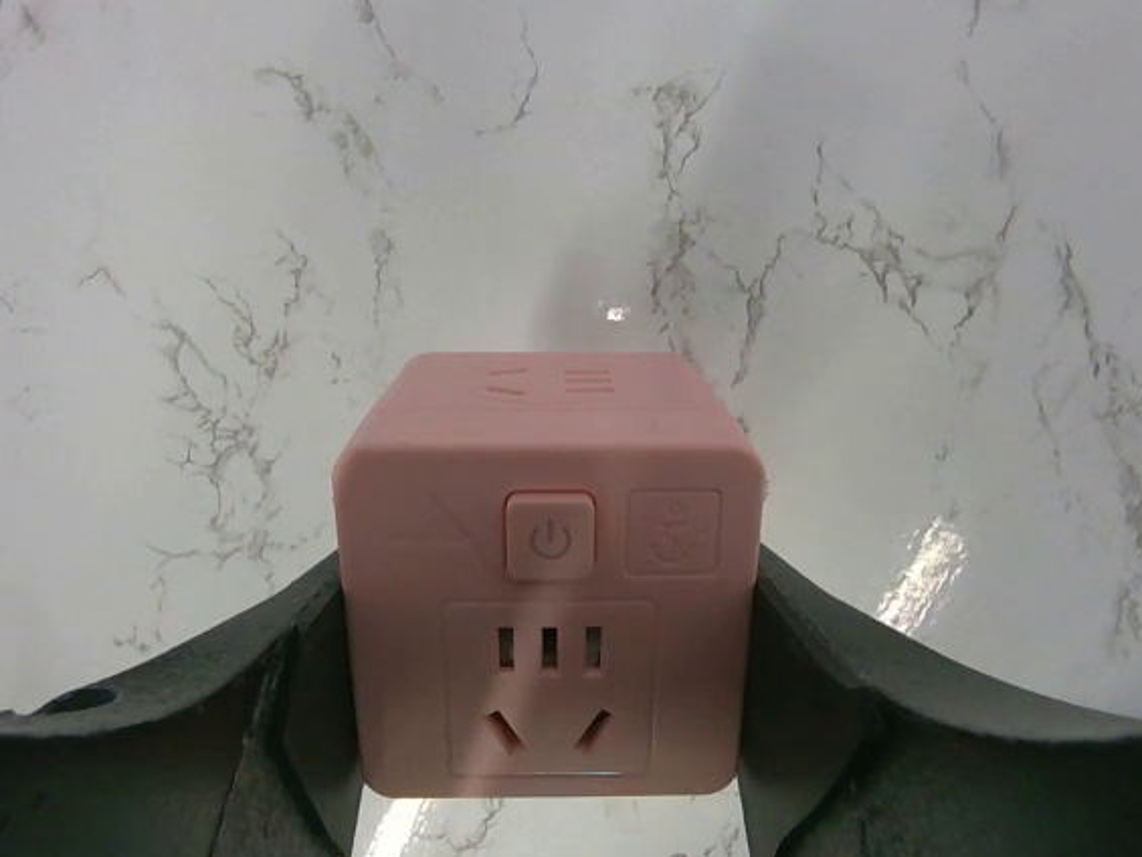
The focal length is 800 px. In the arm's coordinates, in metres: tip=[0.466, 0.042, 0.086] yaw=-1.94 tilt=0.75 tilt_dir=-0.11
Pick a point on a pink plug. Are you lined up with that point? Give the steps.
Pink plug: pixel (546, 514)
Going straight down, the gripper lands at: (552, 550)
Offset right in the image ≈ 0.010 m
Offset up in the image ≈ 0.017 m
Image right, in the arm's axes = (cos(yaw), sin(yaw)) = (cos(-1.94), sin(-1.94)) = (-0.361, -0.933)
Image up, in the arm's axes = (-sin(yaw), cos(yaw)) = (0.933, -0.361)
Move = offset right * image right + offset up * image up = 0.010 * (-0.361, -0.933) + 0.017 * (0.933, -0.361) = (0.012, -0.015) m
New position = tip + move = (0.466, 0.042) + (0.012, -0.015) = (0.478, 0.027) m
Distance to move = sqrt(0.012^2 + (-0.015)^2) = 0.019 m
Lined up (within 0.02 m)? 0.019 < 0.02, so yes
